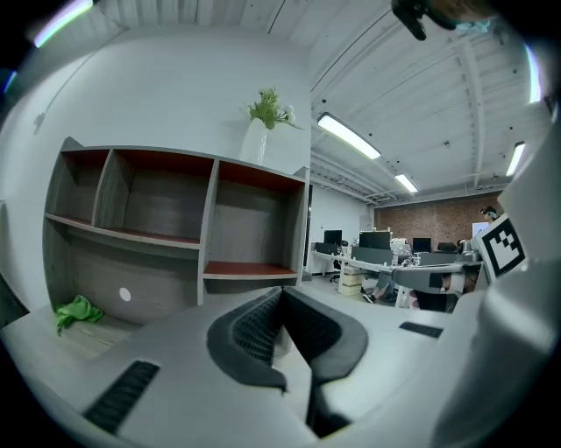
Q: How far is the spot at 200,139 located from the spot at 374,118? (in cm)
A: 226.4 cm
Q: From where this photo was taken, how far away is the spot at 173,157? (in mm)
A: 249 mm
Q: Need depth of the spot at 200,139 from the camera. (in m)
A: 0.368 m
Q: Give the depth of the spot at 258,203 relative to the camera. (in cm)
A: 44.1 cm
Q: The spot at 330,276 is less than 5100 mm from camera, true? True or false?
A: true
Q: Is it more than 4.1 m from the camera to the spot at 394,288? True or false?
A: false
